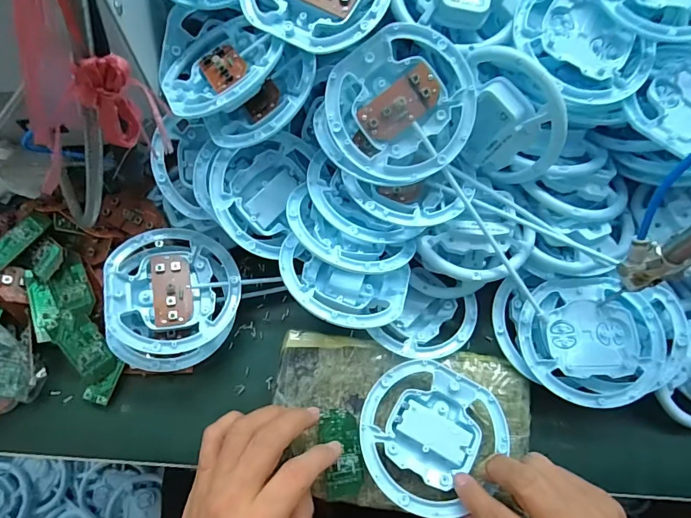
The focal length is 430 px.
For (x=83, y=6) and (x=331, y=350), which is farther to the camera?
(x=331, y=350)

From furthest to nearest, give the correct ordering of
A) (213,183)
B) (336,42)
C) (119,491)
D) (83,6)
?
(119,491), (213,183), (336,42), (83,6)

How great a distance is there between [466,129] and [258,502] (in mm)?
280

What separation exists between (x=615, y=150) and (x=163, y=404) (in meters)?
0.430

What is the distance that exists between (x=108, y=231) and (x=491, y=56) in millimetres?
335

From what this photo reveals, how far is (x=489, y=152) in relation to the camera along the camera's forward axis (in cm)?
32.9

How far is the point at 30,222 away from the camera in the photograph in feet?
1.184

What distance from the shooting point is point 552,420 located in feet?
1.196

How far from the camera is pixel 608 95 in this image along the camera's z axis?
1.010ft

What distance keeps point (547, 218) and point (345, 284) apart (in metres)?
0.179

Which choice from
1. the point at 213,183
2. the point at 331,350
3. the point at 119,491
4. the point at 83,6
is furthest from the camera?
the point at 119,491

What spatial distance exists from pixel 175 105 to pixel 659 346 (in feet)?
1.345

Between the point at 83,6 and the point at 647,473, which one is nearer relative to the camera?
the point at 83,6

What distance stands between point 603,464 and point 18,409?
47.7 cm

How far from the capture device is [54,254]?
359mm

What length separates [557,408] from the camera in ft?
1.203

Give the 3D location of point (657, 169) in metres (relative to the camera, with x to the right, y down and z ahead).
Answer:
(0.249, -0.071, 0.346)

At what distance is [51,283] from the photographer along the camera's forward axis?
35.7 centimetres

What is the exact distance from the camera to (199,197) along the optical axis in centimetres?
33.7

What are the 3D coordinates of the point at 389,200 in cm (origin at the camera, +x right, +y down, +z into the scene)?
(3.4, -4.5, 32.8)

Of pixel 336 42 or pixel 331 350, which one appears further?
pixel 331 350

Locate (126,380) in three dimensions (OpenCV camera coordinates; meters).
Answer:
(-0.184, 0.102, 0.364)

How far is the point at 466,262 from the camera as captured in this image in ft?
1.202
